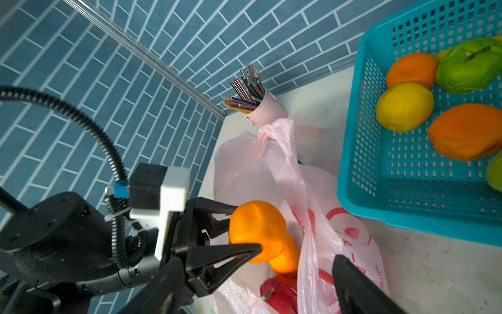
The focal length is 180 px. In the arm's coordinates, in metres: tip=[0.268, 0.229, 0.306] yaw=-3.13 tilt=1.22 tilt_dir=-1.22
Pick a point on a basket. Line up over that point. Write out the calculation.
Basket: at (353, 177)
Going straight down, the gripper lands at: (379, 286)
Gap right in the picture: about 0.031 m, ignoring height (the point only appears left of the landing spot because of the viewpoint)
Gap up in the picture: about 0.134 m
Picture right, in the arm's axes = (cos(yaw), sin(yaw)) = (cos(-3.13), sin(-3.13)) = (-1.000, -0.012)
Picture up, in the arm's axes = (-sin(yaw), cos(yaw)) = (0.012, -1.000)
Move = gap right * picture right + gap up * picture up = 0.031 * (-1.000, -0.012) + 0.134 * (0.012, -1.000) = (-0.029, -0.134) m
Target = tip + move = (0.268, 0.229) + (-0.029, -0.134) = (0.239, 0.095) m
Length of the move = sqrt((-0.029)^2 + (-0.134)^2) = 0.137 m
Lined up before the move (within 0.02 m)? 0.137 >= 0.02, so no
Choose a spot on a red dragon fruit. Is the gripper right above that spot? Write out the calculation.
Red dragon fruit: at (280, 293)
Going straight down, the gripper lands at: (379, 286)
Gap right in the picture: about -0.129 m
Gap up in the picture: about -0.007 m
Picture right, in the arm's axes = (cos(yaw), sin(yaw)) = (cos(-3.13), sin(-3.13)) = (-1.000, -0.012)
Picture up, in the arm's axes = (-sin(yaw), cos(yaw)) = (0.012, -1.000)
Move = gap right * picture right + gap up * picture up = -0.129 * (-1.000, -0.012) + (-0.007) * (0.012, -1.000) = (0.129, 0.009) m
Target = tip + move = (0.268, 0.229) + (0.129, 0.009) = (0.397, 0.238) m
Length of the move = sqrt(0.129^2 + 0.009^2) = 0.129 m
Lined up (within 0.02 m)? 0.129 >= 0.02, so no
